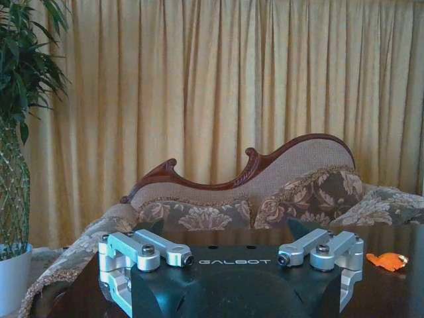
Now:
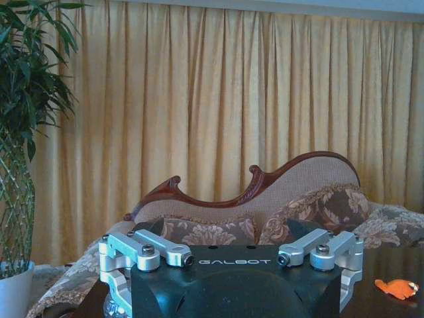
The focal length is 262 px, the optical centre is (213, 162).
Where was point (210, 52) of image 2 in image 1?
[205, 31]
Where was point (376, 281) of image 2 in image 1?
[368, 255]
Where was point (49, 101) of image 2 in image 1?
[40, 82]
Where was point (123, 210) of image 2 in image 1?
[119, 193]
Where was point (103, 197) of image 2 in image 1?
[99, 180]
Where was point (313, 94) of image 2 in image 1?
[310, 76]
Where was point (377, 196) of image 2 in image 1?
[372, 177]
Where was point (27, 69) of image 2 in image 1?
[16, 48]
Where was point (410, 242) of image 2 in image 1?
[402, 221]
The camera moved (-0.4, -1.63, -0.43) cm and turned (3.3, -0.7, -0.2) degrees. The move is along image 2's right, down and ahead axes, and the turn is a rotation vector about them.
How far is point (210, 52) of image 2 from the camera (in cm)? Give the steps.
Match in image 1: (205, 31)
Lens distortion: small
Without the rotation = (205, 31) rotated by (-3.3, 0.7, 0.2) degrees = (209, 49)
Disparity in y = 49 − 52 = -3 px, too small to triangulate
Depth by eye ≈ 232.5 cm
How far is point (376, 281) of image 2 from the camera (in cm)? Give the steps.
Match in image 1: (368, 255)
Lens distortion: small
Without the rotation = (368, 255) rotated by (-3.3, 0.7, 0.2) degrees = (376, 274)
Disparity in y = 274 − 281 = -7 px, too small to triangulate
Depth by eye ≈ 49.8 cm
